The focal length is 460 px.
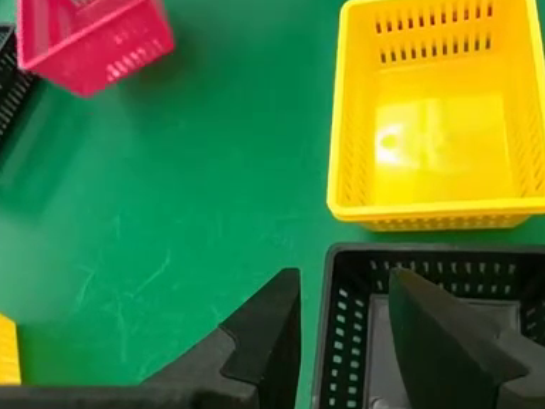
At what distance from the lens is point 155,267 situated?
0.346 metres

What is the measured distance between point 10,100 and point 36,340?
23.6cm

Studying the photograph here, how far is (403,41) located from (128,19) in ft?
0.673

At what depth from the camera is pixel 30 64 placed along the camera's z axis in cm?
36.5

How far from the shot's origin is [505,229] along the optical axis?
0.270m

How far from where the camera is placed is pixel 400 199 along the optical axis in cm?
29.7

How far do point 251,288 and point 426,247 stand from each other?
13.0 cm

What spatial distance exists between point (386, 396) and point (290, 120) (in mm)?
211

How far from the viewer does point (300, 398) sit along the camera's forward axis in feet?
0.895

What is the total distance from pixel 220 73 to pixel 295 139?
106 millimetres

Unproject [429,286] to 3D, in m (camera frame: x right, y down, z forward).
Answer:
(0.032, 0.016, 0.090)

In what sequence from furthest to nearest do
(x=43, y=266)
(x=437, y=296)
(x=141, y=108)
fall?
1. (x=141, y=108)
2. (x=43, y=266)
3. (x=437, y=296)

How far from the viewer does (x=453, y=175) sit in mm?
291

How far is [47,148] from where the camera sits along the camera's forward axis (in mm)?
438

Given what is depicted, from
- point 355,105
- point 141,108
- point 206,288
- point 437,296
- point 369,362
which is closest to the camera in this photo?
point 437,296

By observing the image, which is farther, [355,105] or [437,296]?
[355,105]

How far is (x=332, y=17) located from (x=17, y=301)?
13.62 inches

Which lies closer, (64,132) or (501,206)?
(501,206)

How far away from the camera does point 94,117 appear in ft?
1.425

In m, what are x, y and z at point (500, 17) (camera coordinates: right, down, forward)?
(0.147, -0.121, 0.289)

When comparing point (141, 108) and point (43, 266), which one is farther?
point (141, 108)

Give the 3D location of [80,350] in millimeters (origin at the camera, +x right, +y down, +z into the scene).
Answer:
(-138, 105, 338)

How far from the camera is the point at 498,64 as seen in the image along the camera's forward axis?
1.011 feet
